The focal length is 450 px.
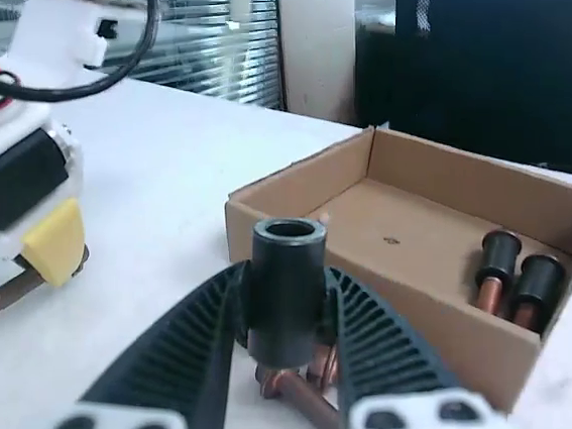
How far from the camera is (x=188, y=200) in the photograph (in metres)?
0.366

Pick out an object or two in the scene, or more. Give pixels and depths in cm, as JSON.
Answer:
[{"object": "black cylindrical sleeve", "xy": [290, 244], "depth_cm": 11.2}]

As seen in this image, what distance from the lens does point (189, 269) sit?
0.281m

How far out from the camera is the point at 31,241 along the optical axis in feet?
0.665

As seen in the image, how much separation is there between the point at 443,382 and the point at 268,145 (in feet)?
1.376

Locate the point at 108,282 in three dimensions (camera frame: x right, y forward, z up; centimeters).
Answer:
(-10.2, 26.8, -3.9)

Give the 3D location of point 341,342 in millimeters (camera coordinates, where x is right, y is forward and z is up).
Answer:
(12, 97, -27)

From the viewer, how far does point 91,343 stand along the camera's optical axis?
0.224m

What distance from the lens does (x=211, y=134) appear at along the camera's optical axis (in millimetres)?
513

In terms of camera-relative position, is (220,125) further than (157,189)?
Yes

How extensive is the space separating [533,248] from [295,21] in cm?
115.9

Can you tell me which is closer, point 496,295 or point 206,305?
point 206,305

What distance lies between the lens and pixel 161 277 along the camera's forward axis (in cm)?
27.3

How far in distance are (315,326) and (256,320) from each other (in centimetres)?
1.6

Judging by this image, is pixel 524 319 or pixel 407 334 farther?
pixel 524 319

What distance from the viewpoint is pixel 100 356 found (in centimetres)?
21.6

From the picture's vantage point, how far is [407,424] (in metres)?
0.073
